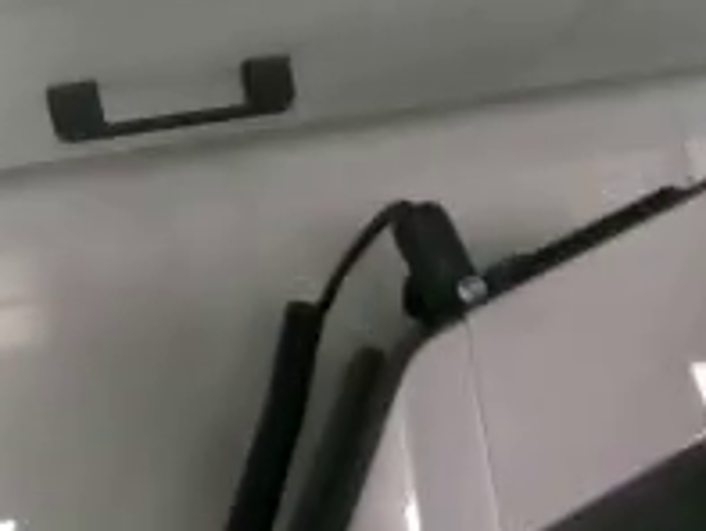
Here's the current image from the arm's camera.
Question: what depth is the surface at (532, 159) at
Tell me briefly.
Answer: Roughly 70.3 centimeters.

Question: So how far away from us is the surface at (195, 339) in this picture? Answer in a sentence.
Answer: It's 63.8 centimeters away.

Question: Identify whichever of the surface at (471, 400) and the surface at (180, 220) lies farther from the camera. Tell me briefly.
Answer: the surface at (180, 220)

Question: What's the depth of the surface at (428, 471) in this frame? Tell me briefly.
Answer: Approximately 45.1 centimeters.

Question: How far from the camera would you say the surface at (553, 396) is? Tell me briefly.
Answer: Maybe 47.5 centimeters.

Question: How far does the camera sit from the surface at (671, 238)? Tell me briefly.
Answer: Roughly 50.1 centimeters.

